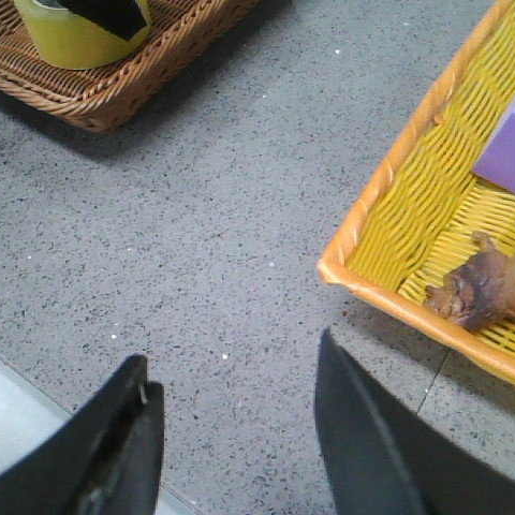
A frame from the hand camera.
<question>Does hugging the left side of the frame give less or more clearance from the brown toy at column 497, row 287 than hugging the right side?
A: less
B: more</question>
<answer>B</answer>
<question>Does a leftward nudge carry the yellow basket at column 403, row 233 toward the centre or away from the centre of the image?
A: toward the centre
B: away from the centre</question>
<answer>A</answer>
